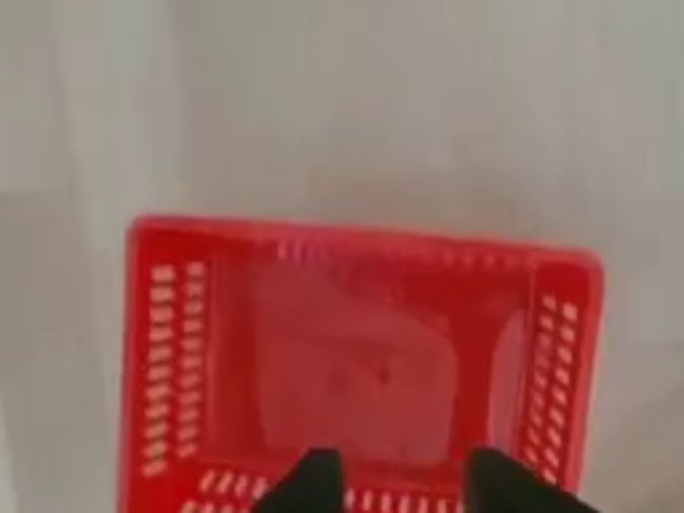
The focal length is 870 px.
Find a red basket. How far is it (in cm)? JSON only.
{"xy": [388, 346], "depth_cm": 32.5}
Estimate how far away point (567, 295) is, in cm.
27.7
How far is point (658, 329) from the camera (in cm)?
31.0
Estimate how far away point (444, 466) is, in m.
0.330
